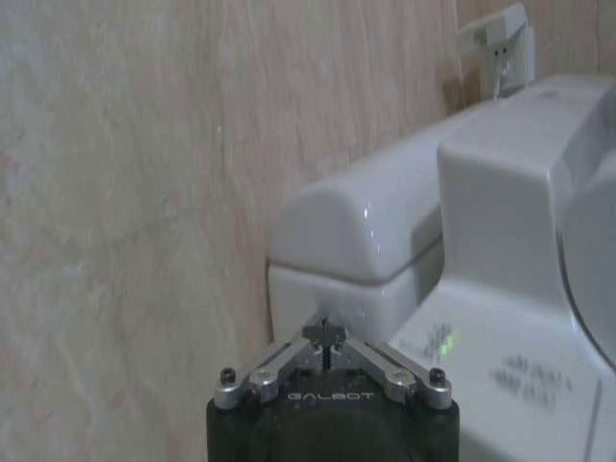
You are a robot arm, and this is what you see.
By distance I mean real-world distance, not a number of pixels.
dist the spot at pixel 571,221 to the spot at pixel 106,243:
12.9 inches
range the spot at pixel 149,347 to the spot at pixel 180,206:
3.9 inches
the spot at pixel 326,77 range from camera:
17.3 inches
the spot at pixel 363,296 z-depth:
10.4 inches
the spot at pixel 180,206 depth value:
11.7 inches
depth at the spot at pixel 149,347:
10.8 inches
